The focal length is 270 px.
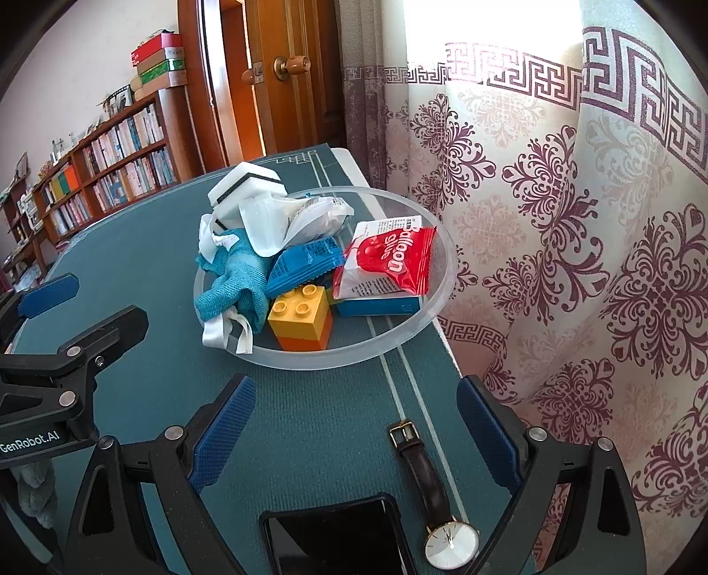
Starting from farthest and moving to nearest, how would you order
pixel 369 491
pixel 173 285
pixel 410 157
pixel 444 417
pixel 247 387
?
pixel 410 157
pixel 173 285
pixel 444 417
pixel 369 491
pixel 247 387

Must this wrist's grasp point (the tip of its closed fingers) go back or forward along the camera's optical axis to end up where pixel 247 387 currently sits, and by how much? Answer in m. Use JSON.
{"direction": "back", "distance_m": 0.026}

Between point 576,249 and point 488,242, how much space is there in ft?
0.670

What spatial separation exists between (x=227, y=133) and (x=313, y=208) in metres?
1.475

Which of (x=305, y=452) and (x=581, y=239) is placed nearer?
(x=581, y=239)

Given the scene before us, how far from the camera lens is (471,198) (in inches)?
11.07

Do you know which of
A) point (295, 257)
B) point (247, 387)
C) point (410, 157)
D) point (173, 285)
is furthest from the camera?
point (410, 157)

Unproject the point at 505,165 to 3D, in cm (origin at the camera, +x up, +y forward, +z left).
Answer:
(14.5, 23.5, -16.3)

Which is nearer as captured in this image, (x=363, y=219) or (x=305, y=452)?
(x=305, y=452)

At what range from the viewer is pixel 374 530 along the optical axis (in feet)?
0.341

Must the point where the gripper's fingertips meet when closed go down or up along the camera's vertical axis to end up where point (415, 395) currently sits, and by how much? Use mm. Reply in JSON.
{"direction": "down", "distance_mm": 26}

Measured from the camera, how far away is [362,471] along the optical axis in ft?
0.444

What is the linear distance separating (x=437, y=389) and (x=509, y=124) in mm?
262

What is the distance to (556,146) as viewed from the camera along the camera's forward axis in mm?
193

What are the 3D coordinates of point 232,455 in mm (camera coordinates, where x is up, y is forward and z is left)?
(-100, 141, 79)

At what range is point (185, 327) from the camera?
215 millimetres

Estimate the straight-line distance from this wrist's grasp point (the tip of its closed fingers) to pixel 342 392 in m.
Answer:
0.050

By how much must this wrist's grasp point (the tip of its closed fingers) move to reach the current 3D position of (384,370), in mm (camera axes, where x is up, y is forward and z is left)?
(-12, 51, -19)

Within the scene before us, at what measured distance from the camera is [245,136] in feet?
4.994

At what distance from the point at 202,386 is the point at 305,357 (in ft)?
0.319

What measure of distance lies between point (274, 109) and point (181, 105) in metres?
0.929

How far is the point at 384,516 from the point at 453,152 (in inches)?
13.24

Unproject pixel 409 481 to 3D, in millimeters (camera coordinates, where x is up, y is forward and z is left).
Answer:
(-105, 128, -31)

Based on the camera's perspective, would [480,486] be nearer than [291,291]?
Yes

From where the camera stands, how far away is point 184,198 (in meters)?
0.430

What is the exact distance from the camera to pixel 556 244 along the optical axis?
0.433 feet

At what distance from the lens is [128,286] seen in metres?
0.267
